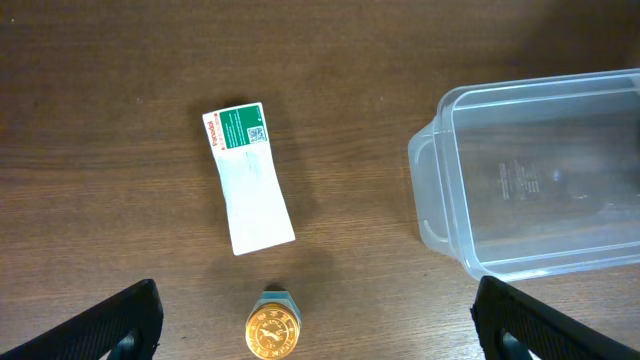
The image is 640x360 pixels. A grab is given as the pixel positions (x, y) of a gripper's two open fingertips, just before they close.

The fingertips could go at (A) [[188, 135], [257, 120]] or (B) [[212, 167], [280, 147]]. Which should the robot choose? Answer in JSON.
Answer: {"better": "B", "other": "finger_hits_object"}

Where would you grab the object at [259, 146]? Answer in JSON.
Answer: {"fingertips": [[213, 187], [287, 169]]}

